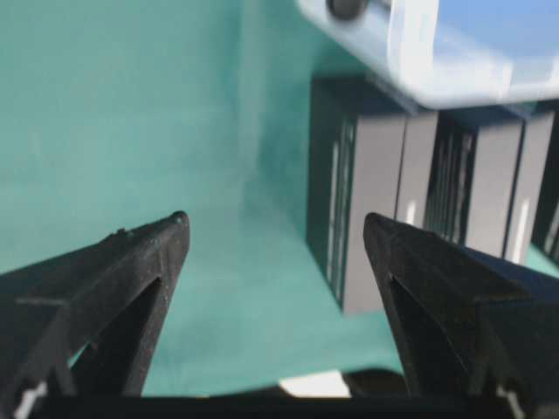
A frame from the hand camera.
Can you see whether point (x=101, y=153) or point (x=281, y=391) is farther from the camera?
Probably point (x=281, y=391).
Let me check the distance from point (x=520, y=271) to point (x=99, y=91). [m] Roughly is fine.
Estimated: 0.31 m.
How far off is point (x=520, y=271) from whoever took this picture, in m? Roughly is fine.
Depth: 0.11 m.
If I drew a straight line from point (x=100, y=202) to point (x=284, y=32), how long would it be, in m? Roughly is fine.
The distance is about 0.17 m.
